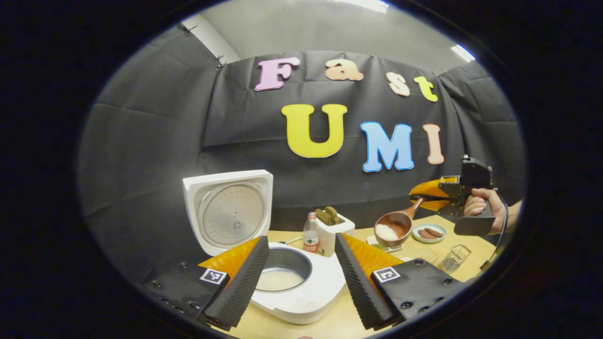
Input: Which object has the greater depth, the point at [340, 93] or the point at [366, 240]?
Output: The point at [340, 93]
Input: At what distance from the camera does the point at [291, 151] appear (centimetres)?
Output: ~79.9 cm
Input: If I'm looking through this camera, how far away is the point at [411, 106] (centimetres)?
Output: ~73.9 cm
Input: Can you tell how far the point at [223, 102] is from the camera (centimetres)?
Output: ~77.9 cm
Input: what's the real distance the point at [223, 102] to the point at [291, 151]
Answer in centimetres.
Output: ~59.3 cm
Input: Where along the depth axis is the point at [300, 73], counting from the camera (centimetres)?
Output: ~77.1 cm
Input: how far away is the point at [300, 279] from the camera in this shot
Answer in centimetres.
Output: ~38.6 cm
